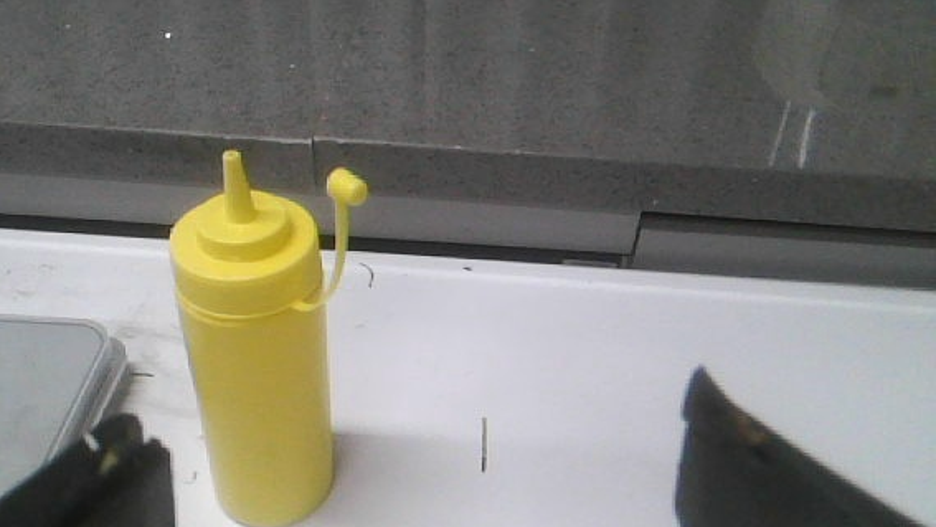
Is the bottle located at (245, 250) less than 0.3 metres from the gripper's fingertips? (yes/no)
Yes
